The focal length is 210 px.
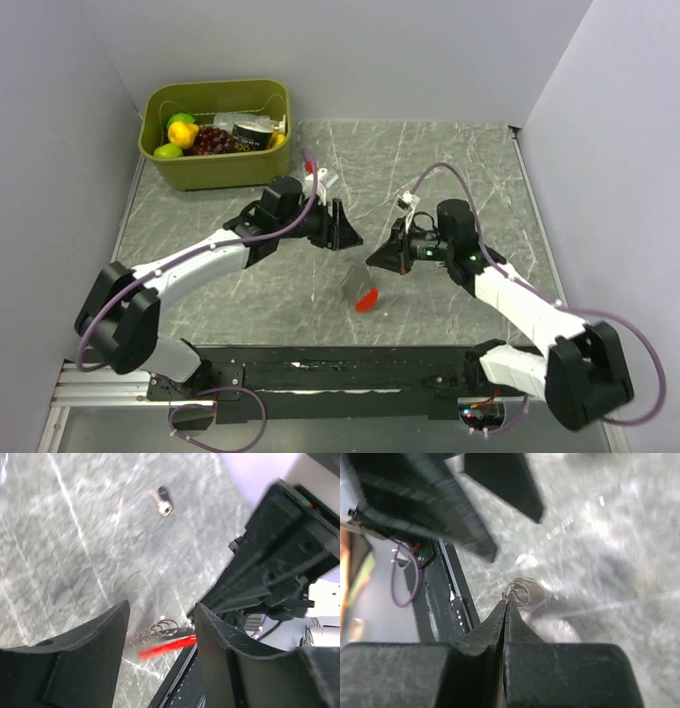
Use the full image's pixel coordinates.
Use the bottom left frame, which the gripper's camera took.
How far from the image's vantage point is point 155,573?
1.177ft

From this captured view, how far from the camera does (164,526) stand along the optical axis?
0.38 m

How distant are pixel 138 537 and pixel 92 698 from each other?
28.7 cm

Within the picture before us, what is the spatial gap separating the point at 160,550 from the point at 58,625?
0.20 metres

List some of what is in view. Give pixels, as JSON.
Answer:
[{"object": "keyring", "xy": [170, 645]}]

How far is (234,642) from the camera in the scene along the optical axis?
0.08 m

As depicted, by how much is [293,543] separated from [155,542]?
25.5 centimetres

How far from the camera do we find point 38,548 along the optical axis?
252 millimetres

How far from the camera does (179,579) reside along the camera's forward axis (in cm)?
39.0

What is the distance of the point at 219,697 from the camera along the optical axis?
7.8cm

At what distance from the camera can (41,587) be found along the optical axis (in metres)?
0.25

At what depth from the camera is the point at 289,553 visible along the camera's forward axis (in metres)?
0.14

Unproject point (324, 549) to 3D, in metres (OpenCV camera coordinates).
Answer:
(0.094, -0.020, 0.125)

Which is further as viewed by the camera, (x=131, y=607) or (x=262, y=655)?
(x=131, y=607)

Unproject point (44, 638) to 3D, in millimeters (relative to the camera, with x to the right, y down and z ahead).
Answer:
(-149, 68, 245)

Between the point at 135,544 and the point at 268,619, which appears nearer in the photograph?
the point at 135,544

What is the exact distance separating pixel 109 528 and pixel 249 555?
22.3 centimetres

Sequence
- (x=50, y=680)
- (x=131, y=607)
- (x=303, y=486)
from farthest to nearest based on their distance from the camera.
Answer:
(x=131, y=607) > (x=303, y=486) > (x=50, y=680)
